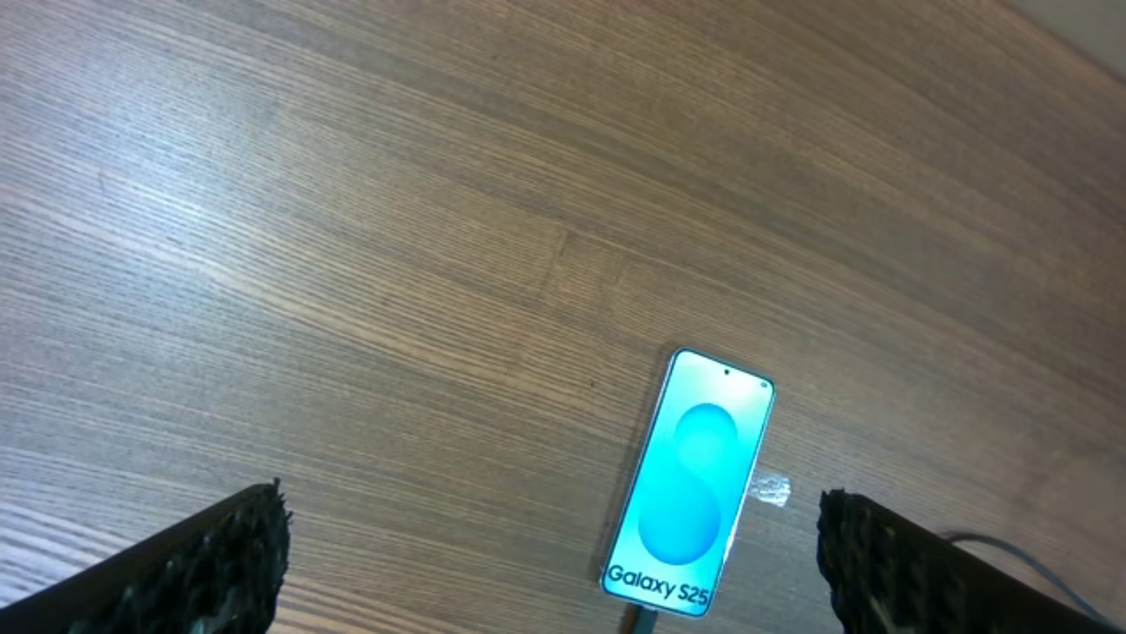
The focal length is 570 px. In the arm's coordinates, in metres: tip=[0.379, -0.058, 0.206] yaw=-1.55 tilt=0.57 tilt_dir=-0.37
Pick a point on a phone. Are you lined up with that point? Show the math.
Phone: pixel (674, 538)
Where the gripper would land: (464, 406)
Offset right in the image: about 0.119 m
Offset up in the image: about -0.077 m
Image right, in the arm's axes = (cos(yaw), sin(yaw)) = (cos(-1.55), sin(-1.55)) = (0.021, -1.000)
Image up, in the arm's axes = (-sin(yaw), cos(yaw)) = (1.000, 0.021)
Move = offset right * image right + offset up * image up = 0.119 * (0.021, -1.000) + (-0.077) * (1.000, 0.021) = (-0.075, -0.121) m
Goal = tip + move = (0.379, -0.058) + (-0.075, -0.121) = (0.304, -0.179) m
Length of the move = sqrt((-0.075)^2 + (-0.121)^2) = 0.142 m
Lined up (within 0.02 m)? 0.142 >= 0.02, so no
